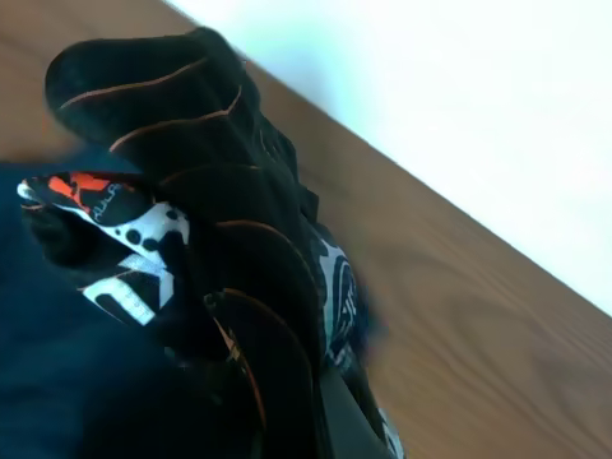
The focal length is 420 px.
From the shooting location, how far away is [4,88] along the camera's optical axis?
31.7cm

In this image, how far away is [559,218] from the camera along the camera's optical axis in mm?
369

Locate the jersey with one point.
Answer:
(212, 217)

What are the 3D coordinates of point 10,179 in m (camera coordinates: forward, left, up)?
(0.293, 0.217, 0.037)

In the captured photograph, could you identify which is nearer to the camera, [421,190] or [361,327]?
[361,327]

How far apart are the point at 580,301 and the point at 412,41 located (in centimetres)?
33.2

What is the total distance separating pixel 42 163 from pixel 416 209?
329 mm

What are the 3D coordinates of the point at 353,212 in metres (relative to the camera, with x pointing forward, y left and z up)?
(0.389, -0.044, 0.016)

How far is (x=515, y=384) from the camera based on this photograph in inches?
15.13

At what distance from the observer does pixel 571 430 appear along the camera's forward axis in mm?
388

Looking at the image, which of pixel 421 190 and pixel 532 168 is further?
pixel 421 190

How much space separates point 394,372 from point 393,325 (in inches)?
1.54

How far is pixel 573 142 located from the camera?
12.13 inches

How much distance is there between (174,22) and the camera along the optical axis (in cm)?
39.5

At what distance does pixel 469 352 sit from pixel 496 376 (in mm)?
33

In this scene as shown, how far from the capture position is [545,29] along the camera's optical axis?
26.4cm

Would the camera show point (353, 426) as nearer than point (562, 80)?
Yes

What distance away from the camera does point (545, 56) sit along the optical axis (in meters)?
0.28
